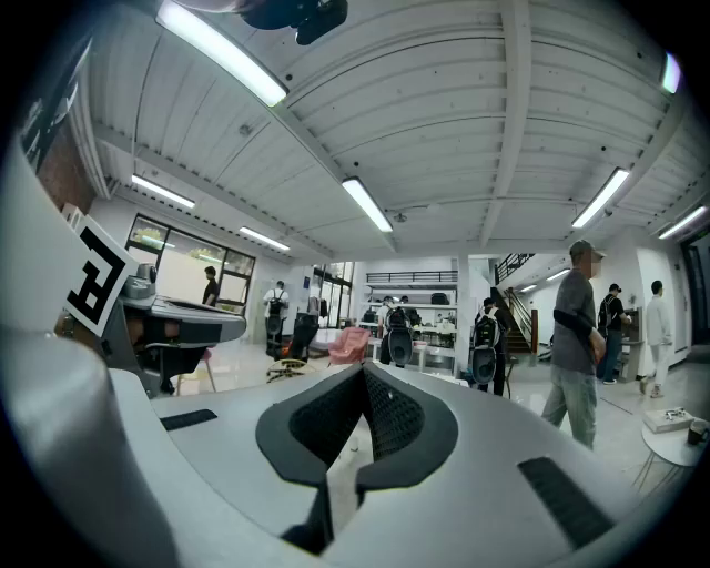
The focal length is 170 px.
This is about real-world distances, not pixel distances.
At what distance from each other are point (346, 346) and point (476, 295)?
427.5 centimetres

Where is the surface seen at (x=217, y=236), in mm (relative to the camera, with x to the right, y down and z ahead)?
(-3866, -1264, 3639)

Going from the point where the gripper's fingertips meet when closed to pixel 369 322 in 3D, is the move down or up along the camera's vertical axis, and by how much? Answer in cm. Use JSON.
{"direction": "down", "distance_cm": 74.9}

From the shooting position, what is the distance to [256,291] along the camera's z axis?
433.9 centimetres

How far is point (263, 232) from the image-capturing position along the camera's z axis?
11.916ft

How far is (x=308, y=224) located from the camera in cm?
327.7

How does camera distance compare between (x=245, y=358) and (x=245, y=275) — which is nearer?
(x=245, y=358)

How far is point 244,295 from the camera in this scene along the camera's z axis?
453.3cm

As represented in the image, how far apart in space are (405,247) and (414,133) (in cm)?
265.0

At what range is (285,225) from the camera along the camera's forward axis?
3.332 m

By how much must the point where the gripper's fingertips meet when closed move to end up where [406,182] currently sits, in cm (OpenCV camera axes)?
(59.8, -135.3, 181.6)

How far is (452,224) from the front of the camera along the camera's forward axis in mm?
2668

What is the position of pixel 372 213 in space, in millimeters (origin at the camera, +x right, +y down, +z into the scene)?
(153, -929, 2121)

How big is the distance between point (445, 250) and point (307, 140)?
10.255ft

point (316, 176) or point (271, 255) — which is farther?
point (271, 255)

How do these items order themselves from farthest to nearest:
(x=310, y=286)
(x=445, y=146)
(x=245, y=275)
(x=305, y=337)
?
(x=310, y=286) > (x=245, y=275) > (x=305, y=337) > (x=445, y=146)

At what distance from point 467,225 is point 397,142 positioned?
6.606 ft

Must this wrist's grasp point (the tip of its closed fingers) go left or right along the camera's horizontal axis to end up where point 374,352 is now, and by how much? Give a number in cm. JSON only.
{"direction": "right", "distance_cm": 23.1}

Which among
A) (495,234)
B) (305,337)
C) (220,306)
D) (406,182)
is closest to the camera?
(406,182)

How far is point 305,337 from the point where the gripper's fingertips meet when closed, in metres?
2.387

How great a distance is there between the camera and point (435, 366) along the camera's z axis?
3.129 meters

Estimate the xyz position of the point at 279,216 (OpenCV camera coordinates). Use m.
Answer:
(-1.628, -1.329, 3.013)

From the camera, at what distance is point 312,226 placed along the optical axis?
3375mm

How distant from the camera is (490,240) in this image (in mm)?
2882

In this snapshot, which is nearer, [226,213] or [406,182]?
[406,182]

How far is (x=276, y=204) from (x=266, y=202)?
0.607 feet

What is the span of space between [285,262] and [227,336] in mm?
5844
